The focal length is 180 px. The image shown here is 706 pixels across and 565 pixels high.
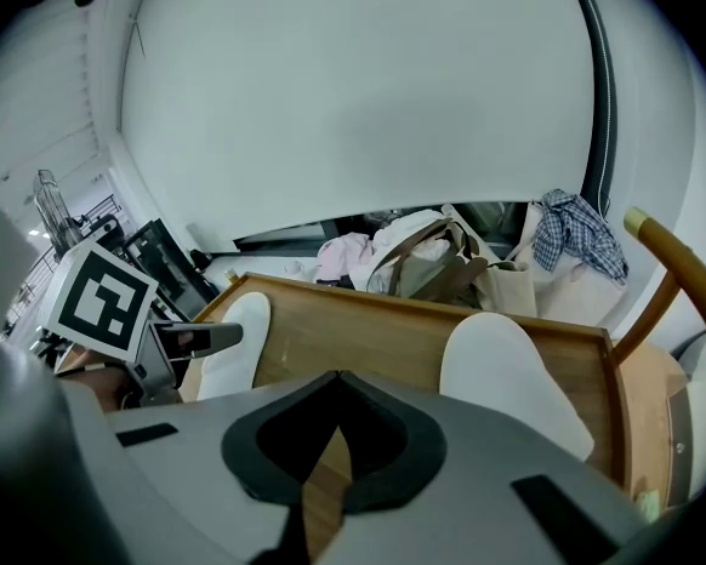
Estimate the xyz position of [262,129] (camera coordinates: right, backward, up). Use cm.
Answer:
(-30.9, -48.5, 54.1)

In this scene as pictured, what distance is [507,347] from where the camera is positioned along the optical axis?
132 mm

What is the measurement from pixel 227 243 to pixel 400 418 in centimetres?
144.9

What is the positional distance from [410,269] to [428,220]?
0.500 ft

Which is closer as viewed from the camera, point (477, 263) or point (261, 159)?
point (477, 263)

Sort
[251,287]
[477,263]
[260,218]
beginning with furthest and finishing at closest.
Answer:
[260,218] → [251,287] → [477,263]

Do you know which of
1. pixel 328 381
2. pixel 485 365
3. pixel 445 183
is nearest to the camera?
pixel 328 381

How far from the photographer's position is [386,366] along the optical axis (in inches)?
7.01

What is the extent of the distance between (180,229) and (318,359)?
1.98m

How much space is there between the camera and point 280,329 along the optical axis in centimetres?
25.4

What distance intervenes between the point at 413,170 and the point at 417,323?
462mm

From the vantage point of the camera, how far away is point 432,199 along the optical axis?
1.662ft

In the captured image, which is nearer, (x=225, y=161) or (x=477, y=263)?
(x=477, y=263)

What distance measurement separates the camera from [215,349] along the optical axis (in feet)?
0.53

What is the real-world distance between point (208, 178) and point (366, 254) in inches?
36.07

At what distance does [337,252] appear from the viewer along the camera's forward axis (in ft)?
2.23

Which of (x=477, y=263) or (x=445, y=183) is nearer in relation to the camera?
(x=477, y=263)

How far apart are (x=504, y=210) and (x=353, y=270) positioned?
65.8 cm

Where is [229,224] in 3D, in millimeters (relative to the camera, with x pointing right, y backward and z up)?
(-718, -916, 343)

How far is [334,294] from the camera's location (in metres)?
0.27

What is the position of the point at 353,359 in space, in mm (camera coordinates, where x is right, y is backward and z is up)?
(1, -194, -86)

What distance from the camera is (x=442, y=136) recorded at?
14.68 inches

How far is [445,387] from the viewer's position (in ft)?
0.45
